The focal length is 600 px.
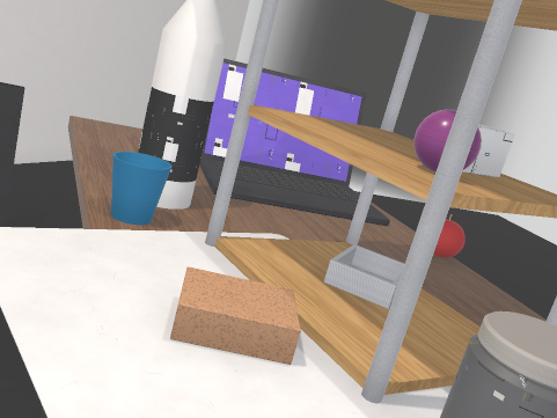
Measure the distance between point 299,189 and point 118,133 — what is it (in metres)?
0.401

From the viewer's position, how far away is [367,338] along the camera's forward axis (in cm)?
56.5

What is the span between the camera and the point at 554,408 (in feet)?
1.149

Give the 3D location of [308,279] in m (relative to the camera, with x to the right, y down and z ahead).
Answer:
(0.033, 0.079, 0.671)

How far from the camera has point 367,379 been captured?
1.582ft

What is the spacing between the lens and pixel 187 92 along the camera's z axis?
2.546 ft

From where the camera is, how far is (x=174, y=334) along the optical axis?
0.488 metres

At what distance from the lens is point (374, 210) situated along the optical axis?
1.087 metres

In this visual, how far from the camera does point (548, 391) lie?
352mm

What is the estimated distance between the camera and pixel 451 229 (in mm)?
916

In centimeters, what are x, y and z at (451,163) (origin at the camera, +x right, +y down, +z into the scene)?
(12.3, -3.2, 42.9)

